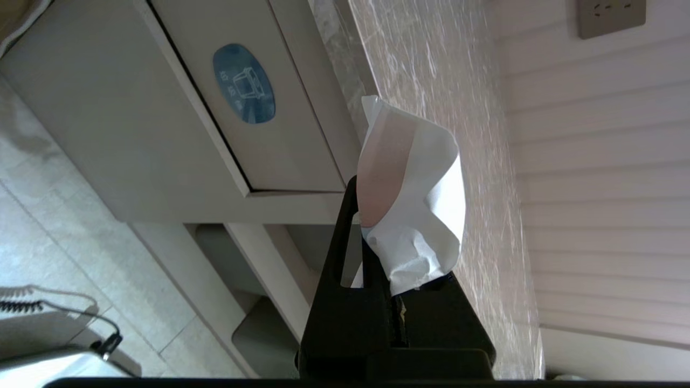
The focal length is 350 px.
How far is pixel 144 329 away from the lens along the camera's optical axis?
3.107ft

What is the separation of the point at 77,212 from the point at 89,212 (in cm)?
2.4

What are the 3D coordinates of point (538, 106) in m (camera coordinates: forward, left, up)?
(0.718, -0.400, 0.191)

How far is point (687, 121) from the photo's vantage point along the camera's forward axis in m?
0.612

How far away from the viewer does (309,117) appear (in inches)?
15.69

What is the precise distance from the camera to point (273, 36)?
35.9cm

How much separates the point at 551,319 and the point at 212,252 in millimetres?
1016

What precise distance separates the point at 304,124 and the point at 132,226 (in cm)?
73.1

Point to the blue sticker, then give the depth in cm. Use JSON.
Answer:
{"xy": [243, 84], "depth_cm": 42.8}

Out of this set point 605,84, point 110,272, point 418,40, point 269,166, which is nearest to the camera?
point 418,40

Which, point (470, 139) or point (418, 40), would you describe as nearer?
point (418, 40)

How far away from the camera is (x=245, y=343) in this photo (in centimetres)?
107.5

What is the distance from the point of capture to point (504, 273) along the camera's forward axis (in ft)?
2.246

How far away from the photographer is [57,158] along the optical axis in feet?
2.613

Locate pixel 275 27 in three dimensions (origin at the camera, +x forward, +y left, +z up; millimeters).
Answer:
(350, 70, 172)

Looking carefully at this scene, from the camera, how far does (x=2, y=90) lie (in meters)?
0.726

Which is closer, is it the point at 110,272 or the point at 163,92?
the point at 163,92

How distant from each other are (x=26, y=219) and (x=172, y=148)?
0.469m
